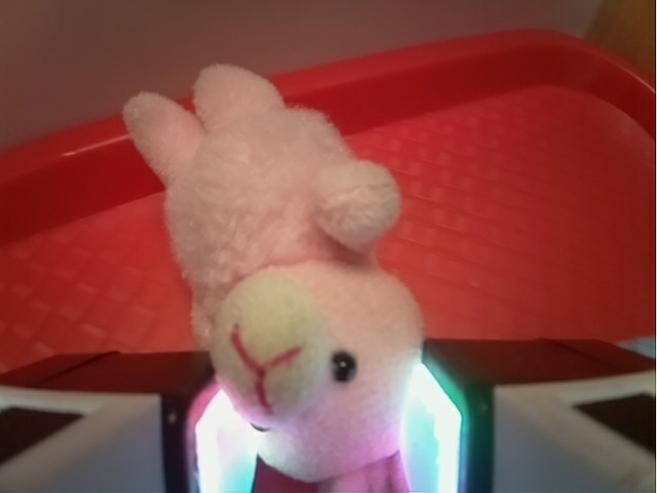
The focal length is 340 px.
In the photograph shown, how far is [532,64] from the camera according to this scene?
0.447 ft

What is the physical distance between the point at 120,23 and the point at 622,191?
6.75 inches

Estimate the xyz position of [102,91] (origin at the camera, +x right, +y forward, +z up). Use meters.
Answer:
(-0.059, 0.091, 0.045)

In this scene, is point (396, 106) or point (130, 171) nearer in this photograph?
point (130, 171)

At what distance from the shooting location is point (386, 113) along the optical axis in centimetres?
12.0

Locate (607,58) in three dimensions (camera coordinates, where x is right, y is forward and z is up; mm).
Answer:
(135, 136, 88)

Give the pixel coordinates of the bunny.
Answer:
(293, 309)

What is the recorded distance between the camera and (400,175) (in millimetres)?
111

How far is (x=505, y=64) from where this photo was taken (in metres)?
0.131

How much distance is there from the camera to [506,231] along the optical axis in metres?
0.102

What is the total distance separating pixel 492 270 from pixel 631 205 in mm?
71

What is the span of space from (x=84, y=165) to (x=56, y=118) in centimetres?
1.6

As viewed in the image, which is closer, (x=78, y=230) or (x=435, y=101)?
(x=78, y=230)

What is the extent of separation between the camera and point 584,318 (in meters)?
0.091

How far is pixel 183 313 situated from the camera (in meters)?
0.086

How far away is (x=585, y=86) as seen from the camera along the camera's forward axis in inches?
5.65

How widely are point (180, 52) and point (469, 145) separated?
0.327 feet

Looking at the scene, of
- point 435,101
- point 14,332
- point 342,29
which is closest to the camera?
point 14,332
